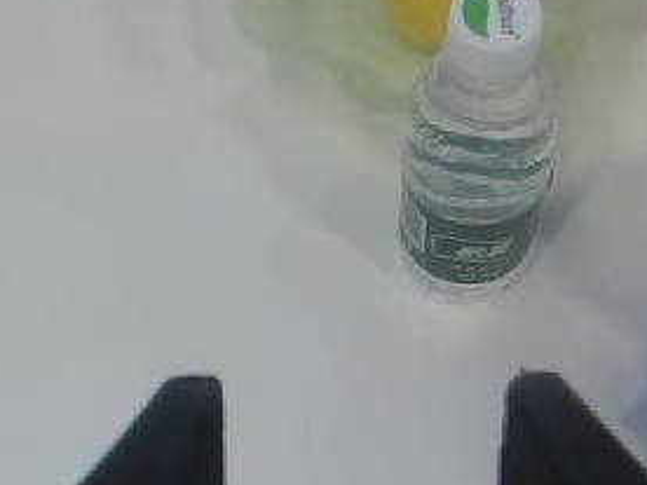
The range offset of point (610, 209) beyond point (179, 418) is 43.1 cm.
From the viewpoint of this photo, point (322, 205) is 54.4 cm away.
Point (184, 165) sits 55.7 cm from the camera.
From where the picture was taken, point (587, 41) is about 54.7 cm away.
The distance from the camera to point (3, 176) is 55.7 cm.
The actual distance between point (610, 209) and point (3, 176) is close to 28.9 cm.
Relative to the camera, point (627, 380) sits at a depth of 49.8 cm.
